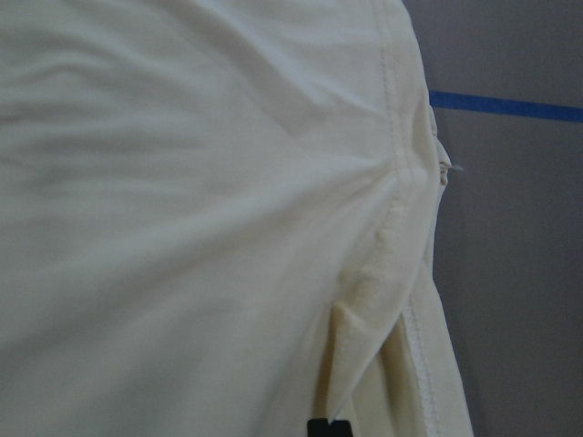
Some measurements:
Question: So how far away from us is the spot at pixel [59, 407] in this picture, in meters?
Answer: 0.13 meters

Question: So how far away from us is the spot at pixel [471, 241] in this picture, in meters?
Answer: 0.21 meters

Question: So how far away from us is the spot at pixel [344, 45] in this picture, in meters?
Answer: 0.21 meters

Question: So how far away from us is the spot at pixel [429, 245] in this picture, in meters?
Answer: 0.19 meters

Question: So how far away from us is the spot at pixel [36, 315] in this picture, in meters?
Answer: 0.14 meters

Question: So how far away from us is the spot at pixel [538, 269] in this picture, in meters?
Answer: 0.22 meters

